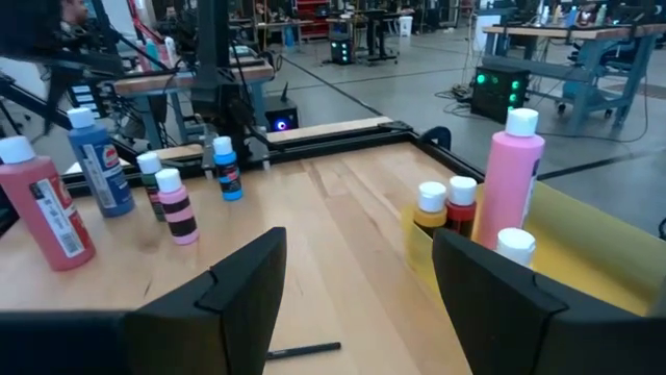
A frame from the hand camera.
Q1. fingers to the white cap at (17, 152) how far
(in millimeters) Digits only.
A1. 431

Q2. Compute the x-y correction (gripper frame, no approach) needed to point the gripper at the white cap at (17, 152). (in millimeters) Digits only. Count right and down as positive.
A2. [-348, 39]

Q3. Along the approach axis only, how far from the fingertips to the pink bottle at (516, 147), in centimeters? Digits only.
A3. 23.2

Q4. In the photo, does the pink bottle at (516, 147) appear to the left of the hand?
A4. No

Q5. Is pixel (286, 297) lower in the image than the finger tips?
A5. Yes

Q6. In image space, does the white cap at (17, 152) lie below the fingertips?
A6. No

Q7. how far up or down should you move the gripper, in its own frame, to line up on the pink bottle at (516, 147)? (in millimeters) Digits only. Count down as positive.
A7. 27

